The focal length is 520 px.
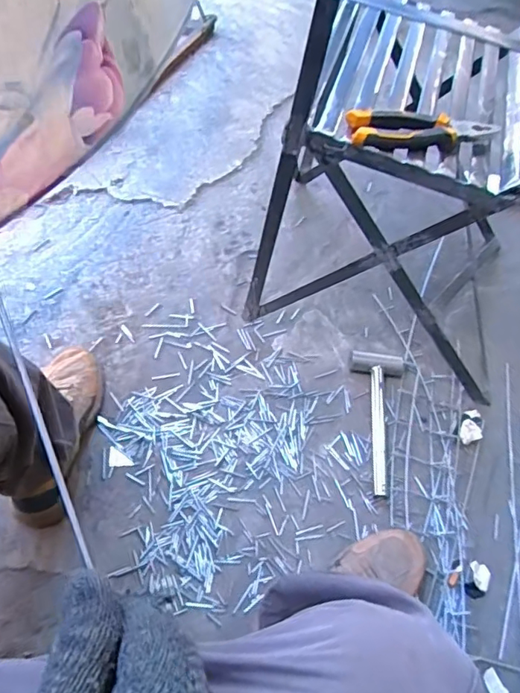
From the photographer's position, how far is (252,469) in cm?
84.3

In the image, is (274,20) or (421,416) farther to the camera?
(274,20)

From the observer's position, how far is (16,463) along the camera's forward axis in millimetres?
599

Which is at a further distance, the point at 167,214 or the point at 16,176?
the point at 167,214

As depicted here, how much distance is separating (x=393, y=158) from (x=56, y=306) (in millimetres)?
659

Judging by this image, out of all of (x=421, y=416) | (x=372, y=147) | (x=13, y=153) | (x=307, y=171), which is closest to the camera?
(x=372, y=147)

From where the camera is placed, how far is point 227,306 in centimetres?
101.7

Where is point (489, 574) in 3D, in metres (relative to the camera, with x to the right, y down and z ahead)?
(0.348, 0.346, 0.793)

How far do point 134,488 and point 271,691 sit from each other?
56.7cm

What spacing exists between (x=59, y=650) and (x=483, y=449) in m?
0.827

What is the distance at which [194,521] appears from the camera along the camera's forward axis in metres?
0.796

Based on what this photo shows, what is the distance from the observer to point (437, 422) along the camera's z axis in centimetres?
91.5

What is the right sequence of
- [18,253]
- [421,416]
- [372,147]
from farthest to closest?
1. [18,253]
2. [421,416]
3. [372,147]

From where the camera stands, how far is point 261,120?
1.327 metres

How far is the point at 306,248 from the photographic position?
1117 mm

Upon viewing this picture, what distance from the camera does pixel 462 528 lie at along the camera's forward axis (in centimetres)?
82.4

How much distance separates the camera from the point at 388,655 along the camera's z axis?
0.284 m

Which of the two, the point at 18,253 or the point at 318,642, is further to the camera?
the point at 18,253

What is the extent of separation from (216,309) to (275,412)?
24.1cm

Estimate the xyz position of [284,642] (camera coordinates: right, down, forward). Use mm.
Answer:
(15, 177, 312)

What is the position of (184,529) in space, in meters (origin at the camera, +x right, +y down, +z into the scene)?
(-0.115, 0.277, 0.791)

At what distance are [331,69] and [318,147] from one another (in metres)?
0.227

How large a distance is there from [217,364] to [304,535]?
0.328 m
